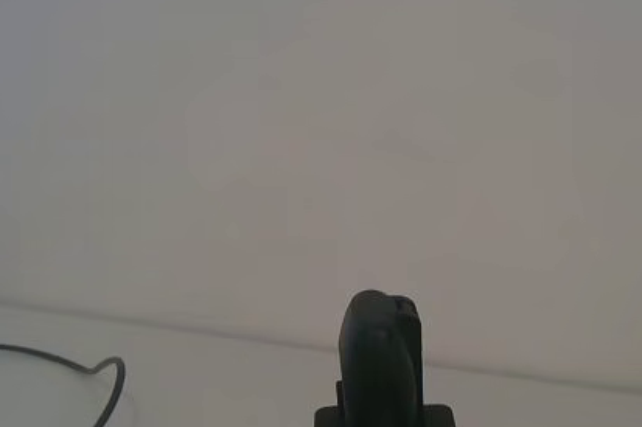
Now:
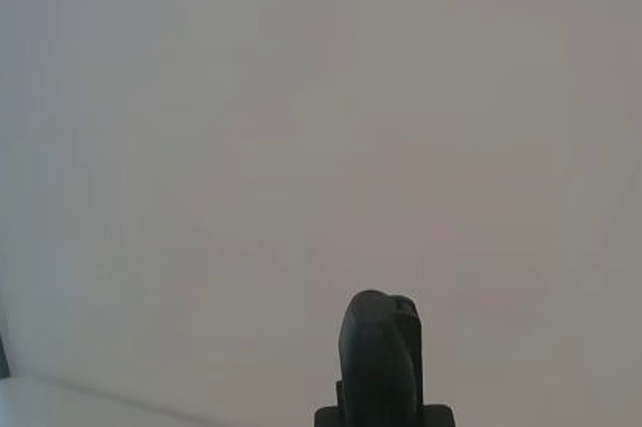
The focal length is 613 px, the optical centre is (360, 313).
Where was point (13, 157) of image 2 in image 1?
out of view
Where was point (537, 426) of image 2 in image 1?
[412, 271]
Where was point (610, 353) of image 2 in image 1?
[493, 186]
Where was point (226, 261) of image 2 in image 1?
[22, 85]
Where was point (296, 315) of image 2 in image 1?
[124, 156]
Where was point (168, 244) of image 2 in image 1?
out of view
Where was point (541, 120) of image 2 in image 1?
out of view
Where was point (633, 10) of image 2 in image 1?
out of view
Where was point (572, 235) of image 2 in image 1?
[462, 50]
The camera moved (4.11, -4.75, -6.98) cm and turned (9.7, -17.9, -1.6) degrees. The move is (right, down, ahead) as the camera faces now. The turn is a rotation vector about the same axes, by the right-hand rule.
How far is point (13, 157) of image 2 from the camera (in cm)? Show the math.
Same point in image 1: out of view, so can't triangulate
Depth by eye ≈ 84.6 cm
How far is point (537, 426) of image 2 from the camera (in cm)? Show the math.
Same point in image 1: (412, 271)
Lens distortion: small
With the camera's turn undone = (412, 271) rotated by (-9.7, 17.9, 1.6) degrees = (618, 381)
Shift in x = 618 - 537 = 81 px
Pixels from centre = 618 - 360 = 258 px
Depth = (focal length · move right - pixels from centre · move ahead) / shift = (613 · 4.11 - 258 · (-6.98)) / 81 = (2519.43 - (-1800.84)) / 81 = 4320.27 / 81 = 53.3 cm
